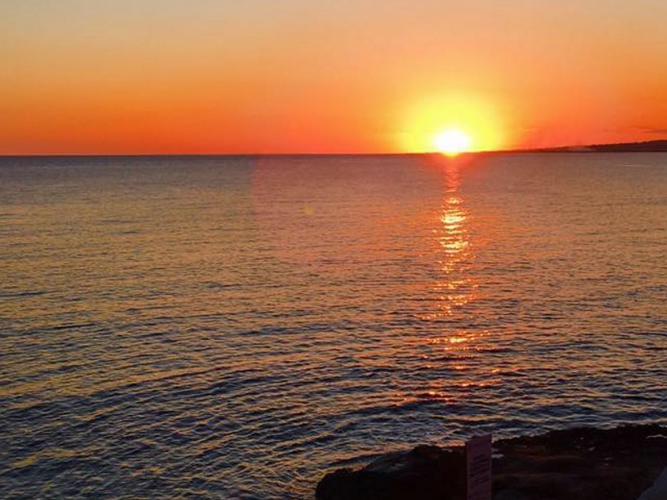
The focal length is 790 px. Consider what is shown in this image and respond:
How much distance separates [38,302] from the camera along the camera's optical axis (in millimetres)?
42805

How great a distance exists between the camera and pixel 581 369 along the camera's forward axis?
27.4 meters

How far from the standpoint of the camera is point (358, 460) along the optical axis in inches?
832

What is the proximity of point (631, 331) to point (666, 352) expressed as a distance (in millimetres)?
3539

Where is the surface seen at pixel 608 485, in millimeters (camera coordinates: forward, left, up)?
(15033, -5343, -4589)

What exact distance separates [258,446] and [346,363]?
7.98 m

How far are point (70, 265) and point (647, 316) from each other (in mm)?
38928

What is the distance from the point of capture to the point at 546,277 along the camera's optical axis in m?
47.0

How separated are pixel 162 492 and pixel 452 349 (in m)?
14.8

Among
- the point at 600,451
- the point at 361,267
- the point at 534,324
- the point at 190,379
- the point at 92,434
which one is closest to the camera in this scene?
the point at 600,451

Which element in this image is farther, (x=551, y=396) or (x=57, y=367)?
(x=57, y=367)

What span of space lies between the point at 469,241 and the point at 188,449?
51.1 metres

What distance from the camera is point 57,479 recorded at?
20.8 m

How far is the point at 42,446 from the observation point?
22.9 metres

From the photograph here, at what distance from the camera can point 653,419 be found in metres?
22.3

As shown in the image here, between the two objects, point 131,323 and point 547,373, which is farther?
point 131,323

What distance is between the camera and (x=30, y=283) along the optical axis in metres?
48.2

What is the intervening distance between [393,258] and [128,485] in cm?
3934

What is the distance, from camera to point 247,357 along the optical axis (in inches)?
1214

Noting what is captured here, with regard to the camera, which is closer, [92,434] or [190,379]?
[92,434]

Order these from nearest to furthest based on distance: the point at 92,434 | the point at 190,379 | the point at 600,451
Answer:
the point at 600,451 → the point at 92,434 → the point at 190,379

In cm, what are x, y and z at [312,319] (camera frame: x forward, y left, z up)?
(3711, 98, -326)

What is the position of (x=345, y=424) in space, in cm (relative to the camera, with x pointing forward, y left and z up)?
(2372, -37, -524)
